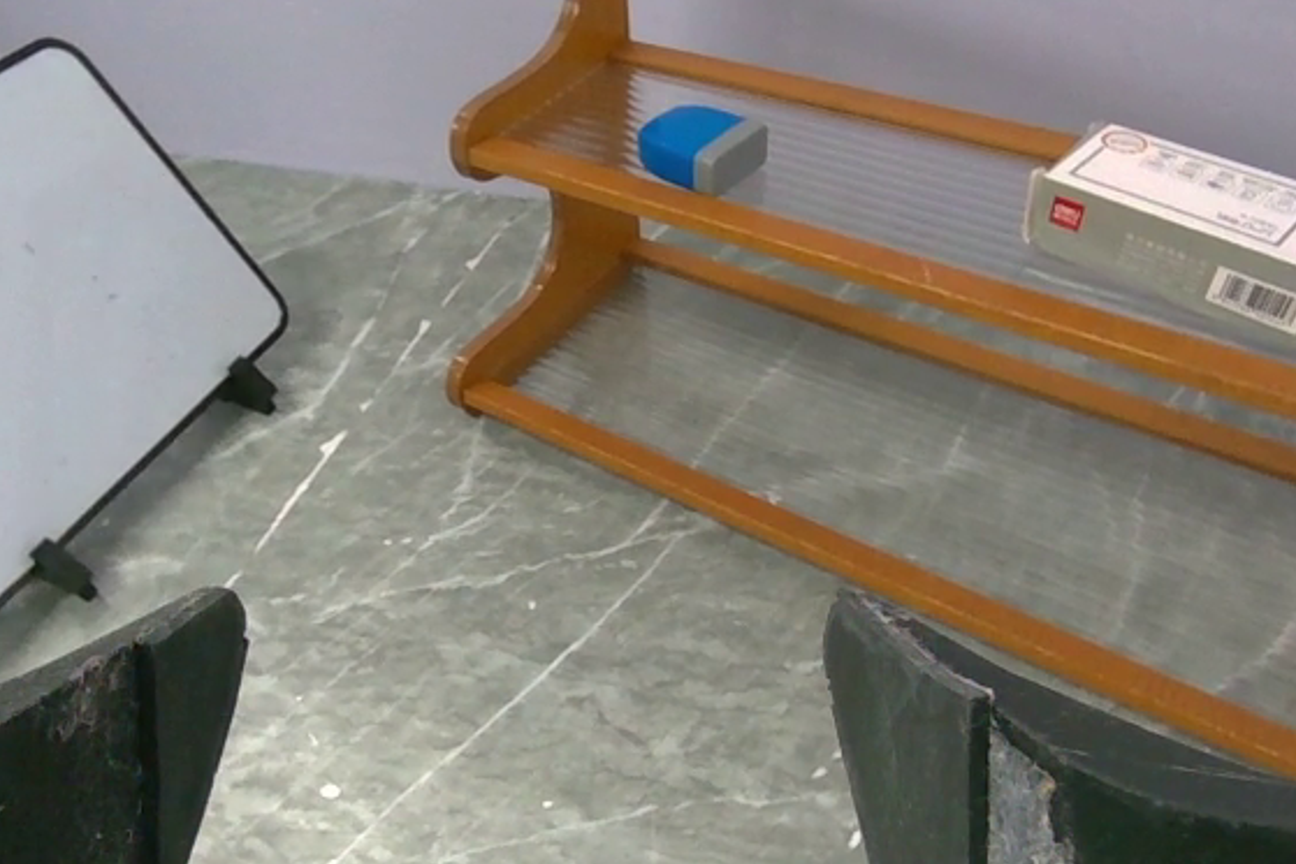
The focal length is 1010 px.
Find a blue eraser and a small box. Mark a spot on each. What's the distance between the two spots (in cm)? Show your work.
Blue eraser: pixel (701, 142), depth ≈ 46.4 cm
Small box: pixel (1253, 246), depth ≈ 35.3 cm
Gap in the image plane ≈ 19.6 cm
Depth gap = 46.4 − 35.3 = 11.1 cm
Straight-line distance = √(gap in the image plane² + depth gap²) = √(19.6² + 11.1²) = 22.5 cm
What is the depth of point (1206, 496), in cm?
51.2
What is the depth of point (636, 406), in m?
0.60
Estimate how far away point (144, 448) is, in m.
0.57
